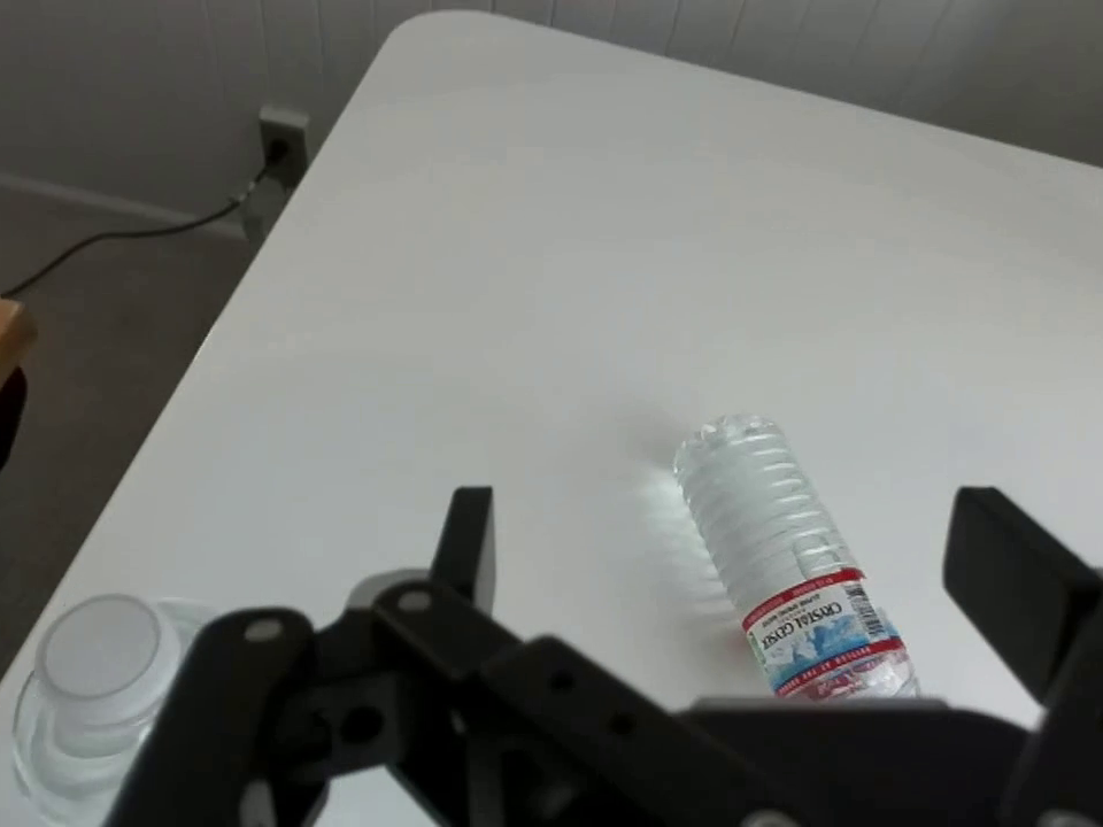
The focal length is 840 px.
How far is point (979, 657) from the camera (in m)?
0.445
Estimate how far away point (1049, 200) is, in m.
0.731
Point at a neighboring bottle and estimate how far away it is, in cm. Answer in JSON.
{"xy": [819, 633], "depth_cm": 37.5}
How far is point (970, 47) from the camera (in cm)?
103.6
